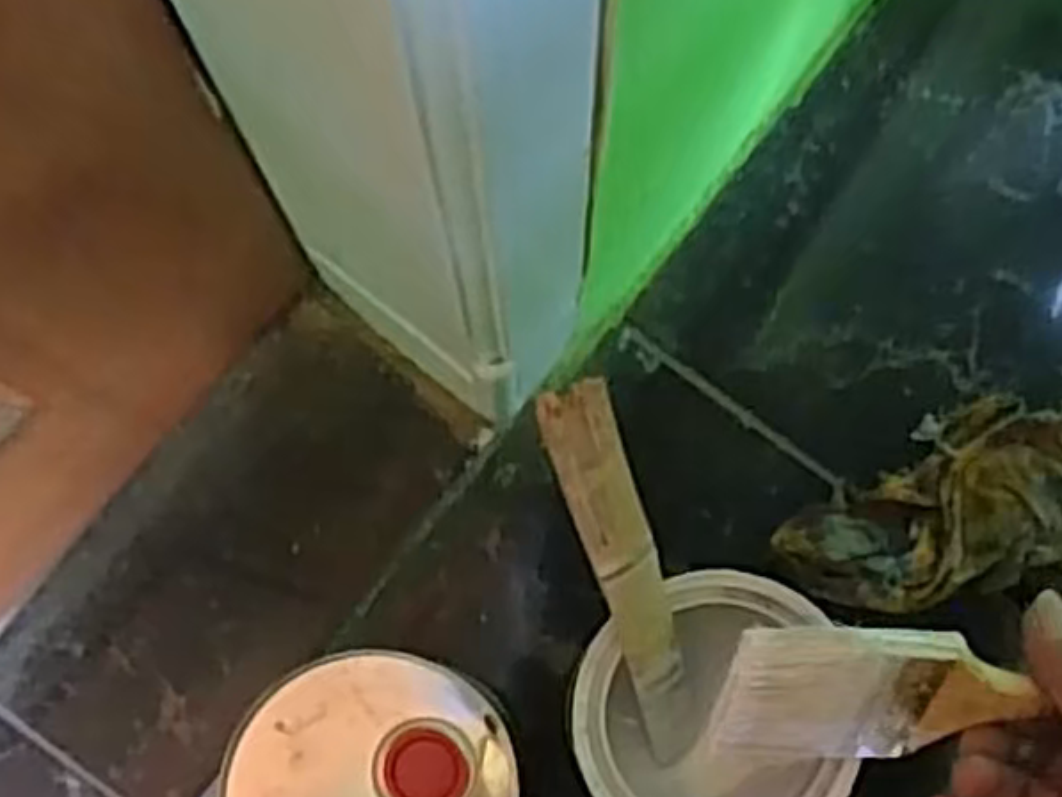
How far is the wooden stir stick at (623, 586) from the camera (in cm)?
41.7
